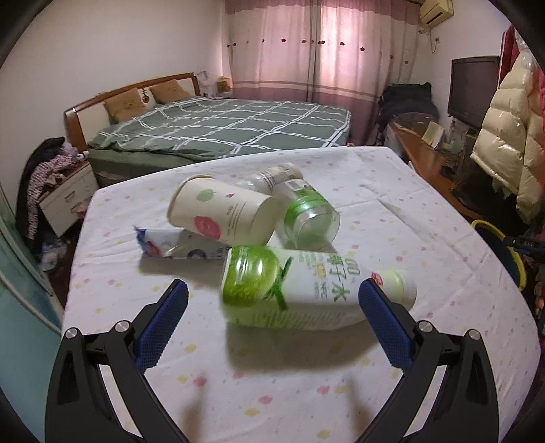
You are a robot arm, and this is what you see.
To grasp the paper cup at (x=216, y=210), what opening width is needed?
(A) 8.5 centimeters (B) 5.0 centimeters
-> (B)
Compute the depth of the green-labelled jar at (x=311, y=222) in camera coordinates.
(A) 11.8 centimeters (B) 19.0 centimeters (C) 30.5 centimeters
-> (B)
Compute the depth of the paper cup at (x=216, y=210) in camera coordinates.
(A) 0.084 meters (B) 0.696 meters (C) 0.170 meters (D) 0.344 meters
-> (C)
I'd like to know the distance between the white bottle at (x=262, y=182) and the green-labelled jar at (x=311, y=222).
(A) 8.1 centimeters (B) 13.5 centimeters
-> (A)
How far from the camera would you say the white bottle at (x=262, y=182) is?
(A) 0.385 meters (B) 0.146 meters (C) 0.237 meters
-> (C)
